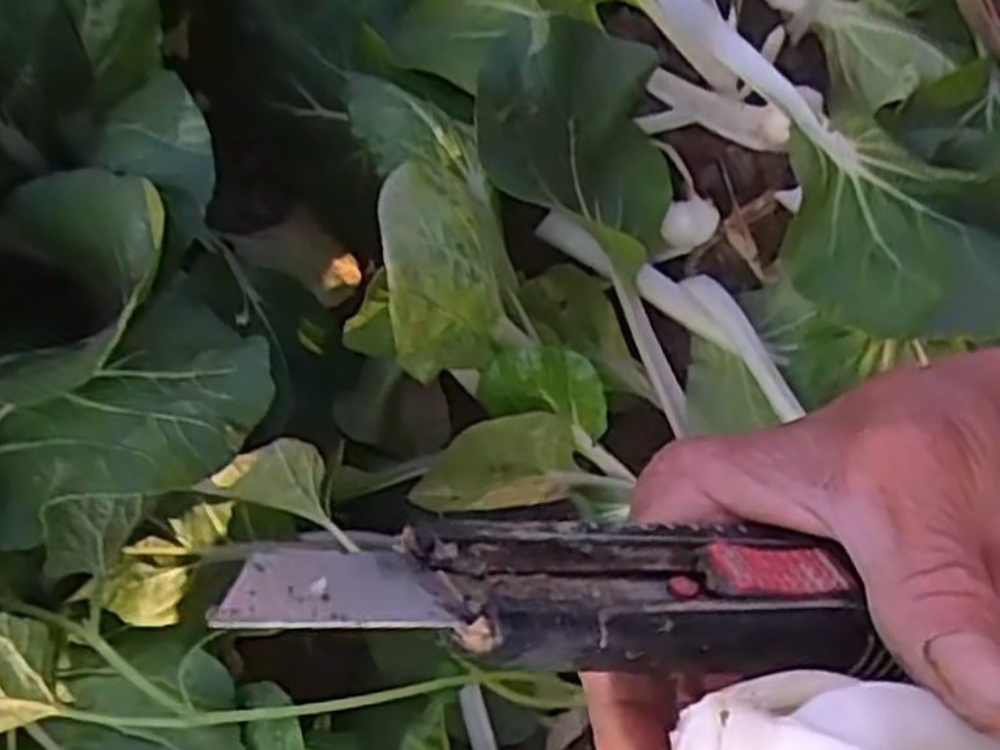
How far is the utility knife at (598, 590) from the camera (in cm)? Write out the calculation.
Edge pixels: (212, 612), (875, 625)
Physical span parallel to the image plane: about 11.5 cm
Span in pixels = sqrt((875 - 212)^2 + (625 - 612)^2) = 663 px
Focal length: about 1010 px
Depth = focal length * physical span / span in pixels = 1010 * 11.5 / 663 = 17.5 cm
